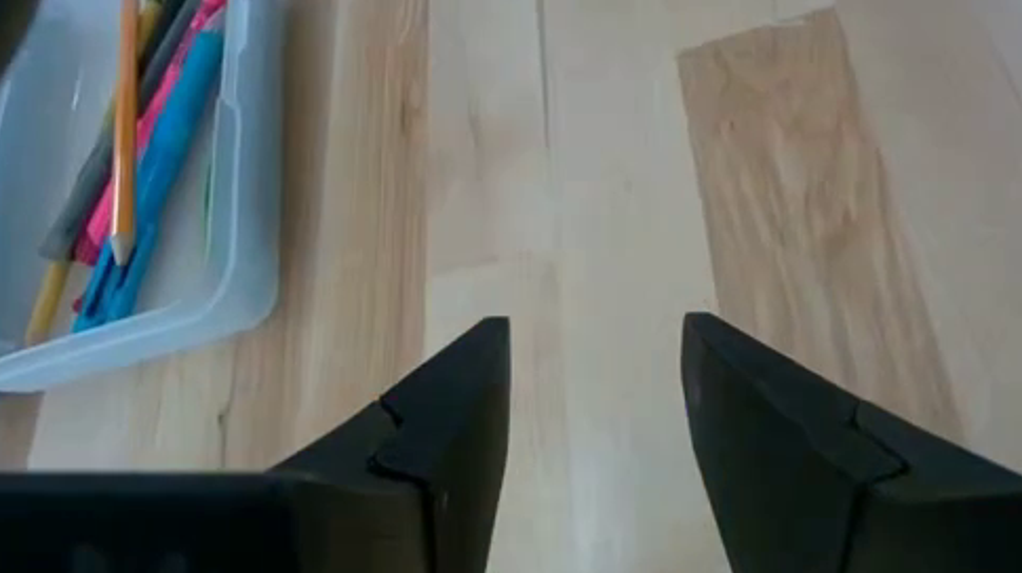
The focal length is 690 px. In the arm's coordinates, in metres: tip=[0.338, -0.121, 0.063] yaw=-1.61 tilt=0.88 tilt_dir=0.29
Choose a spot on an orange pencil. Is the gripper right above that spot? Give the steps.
Orange pencil: at (127, 78)
Where the gripper would land: (684, 427)
Error right in the image ≈ -0.221 m
Error up in the image ≈ 0.157 m
Image right, in the arm's axes = (cos(yaw), sin(yaw)) = (cos(-1.61), sin(-1.61)) = (-0.039, -0.999)
Image up, in the arm's axes = (-sin(yaw), cos(yaw)) = (0.999, -0.039)
Move = error right × image right + error up × image up = -0.221 × (-0.039, -0.999) + 0.157 × (0.999, -0.039) = (0.165, 0.215) m
Goal = tip + move = (0.338, -0.121) + (0.165, 0.215) = (0.503, 0.094) m
Distance to move = √(0.165² + 0.215²) = 0.271 m
Lined up (within 0.02 m)? 0.271 ≥ 0.02, so no
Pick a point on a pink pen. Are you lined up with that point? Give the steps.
Pink pen: at (100, 224)
Where the gripper would land: (684, 427)
Error right in the image ≈ -0.215 m
Error up in the image ≈ 0.089 m
Image right, in the arm's axes = (cos(yaw), sin(yaw)) = (cos(-1.61), sin(-1.61)) = (-0.039, -0.999)
Image up, in the arm's axes = (-sin(yaw), cos(yaw)) = (0.999, -0.039)
Move = error right × image right + error up × image up = -0.215 × (-0.039, -0.999) + 0.089 × (0.999, -0.039) = (0.097, 0.211) m
Goal = tip + move = (0.338, -0.121) + (0.097, 0.211) = (0.435, 0.090) m
Distance to move = √(0.097² + 0.211²) = 0.232 m
Lined up (within 0.02 m)? 0.232 ≥ 0.02, so no
